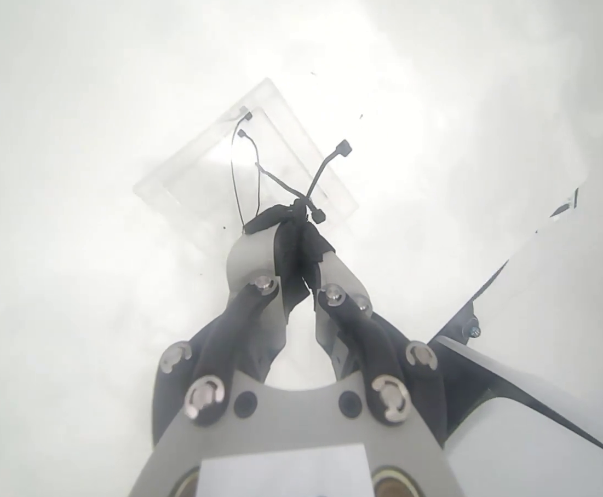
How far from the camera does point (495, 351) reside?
1397mm

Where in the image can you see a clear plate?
(196, 161)

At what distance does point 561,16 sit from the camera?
7.97 inches

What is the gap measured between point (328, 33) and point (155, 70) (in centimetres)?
11.9

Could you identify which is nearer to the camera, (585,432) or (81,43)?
(81,43)

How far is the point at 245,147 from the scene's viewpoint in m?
0.169

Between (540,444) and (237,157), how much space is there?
0.365 meters

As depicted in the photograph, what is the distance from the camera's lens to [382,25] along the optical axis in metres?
0.168

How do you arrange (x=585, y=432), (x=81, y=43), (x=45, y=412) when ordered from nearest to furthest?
(x=81, y=43)
(x=45, y=412)
(x=585, y=432)

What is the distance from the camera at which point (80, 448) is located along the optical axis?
0.203 metres

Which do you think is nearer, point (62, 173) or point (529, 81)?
point (62, 173)

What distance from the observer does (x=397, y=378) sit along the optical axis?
0.065 m

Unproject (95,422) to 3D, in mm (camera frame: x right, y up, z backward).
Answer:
(-159, -132, -200)

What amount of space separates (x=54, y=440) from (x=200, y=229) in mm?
194

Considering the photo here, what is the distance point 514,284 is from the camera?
1308mm

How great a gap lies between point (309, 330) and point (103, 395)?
16.5 centimetres

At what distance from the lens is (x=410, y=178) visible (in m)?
0.211

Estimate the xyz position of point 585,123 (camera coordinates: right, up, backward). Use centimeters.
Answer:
(30.0, 13.3, -24.5)
